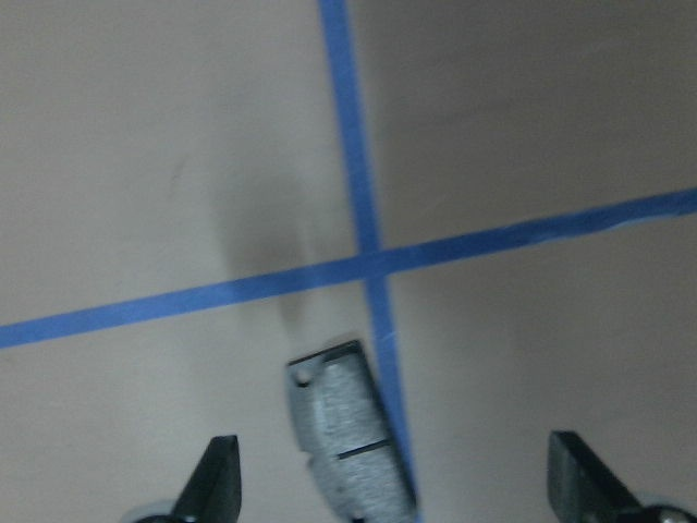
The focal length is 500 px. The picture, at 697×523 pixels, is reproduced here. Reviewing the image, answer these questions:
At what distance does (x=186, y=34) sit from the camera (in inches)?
7.45

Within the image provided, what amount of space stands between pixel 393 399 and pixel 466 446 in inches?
1.62

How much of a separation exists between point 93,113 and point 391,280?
135mm

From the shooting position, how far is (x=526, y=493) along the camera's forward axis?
23.5 cm

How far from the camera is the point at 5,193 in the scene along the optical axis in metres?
0.204

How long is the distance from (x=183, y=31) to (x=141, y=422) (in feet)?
0.548

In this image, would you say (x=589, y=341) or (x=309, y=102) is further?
(x=589, y=341)

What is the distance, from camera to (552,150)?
0.198 m

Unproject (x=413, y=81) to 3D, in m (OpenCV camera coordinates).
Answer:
(0.024, -0.069, 0.192)

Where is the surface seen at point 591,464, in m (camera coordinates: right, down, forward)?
(0.059, 0.049, 0.123)

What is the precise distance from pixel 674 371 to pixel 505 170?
11.7cm

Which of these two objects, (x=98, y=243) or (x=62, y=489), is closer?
(x=98, y=243)

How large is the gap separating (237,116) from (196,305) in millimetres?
81

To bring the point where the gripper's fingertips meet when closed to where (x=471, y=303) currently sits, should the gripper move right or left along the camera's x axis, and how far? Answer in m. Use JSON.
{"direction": "right", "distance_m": 0.038}

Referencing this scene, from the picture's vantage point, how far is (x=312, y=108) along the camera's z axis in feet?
0.640

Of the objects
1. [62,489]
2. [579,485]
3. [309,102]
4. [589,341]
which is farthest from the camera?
[62,489]

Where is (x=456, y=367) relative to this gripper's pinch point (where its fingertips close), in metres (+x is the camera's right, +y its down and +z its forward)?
(0.034, -0.012, 0.060)

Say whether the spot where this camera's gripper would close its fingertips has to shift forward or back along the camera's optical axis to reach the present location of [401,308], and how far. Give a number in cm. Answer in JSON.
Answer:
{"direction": "forward", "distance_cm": 5.4}

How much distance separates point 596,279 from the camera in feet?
0.689

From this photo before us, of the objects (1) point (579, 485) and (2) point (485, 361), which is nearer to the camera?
(1) point (579, 485)

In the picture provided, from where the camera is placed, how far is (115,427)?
0.229 metres

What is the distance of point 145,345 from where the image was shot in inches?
8.65

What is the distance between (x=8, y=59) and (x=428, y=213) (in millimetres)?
173

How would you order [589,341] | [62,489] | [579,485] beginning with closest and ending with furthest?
1. [579,485]
2. [589,341]
3. [62,489]

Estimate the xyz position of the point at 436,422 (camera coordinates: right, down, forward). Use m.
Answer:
(0.038, 0.071, 0.227)

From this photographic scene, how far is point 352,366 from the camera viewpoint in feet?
0.689

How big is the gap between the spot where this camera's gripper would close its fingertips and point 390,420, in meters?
0.067
